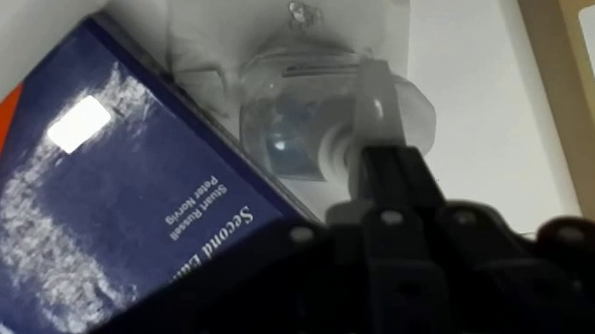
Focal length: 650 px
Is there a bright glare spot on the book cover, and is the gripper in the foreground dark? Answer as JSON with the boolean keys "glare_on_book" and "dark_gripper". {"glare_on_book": true, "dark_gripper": true}
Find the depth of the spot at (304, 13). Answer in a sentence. The distance from the camera to the spot at (304, 13) is 316 mm.
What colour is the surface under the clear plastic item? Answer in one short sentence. The surface under it is white.
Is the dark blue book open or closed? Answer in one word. Closed
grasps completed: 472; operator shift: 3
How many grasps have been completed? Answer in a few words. 472 grasps
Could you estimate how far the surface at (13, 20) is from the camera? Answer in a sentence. The depth at the surface at (13, 20) is 301 mm.
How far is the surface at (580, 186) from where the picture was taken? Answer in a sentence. The distance from the camera to the surface at (580, 186) is 355 mm.
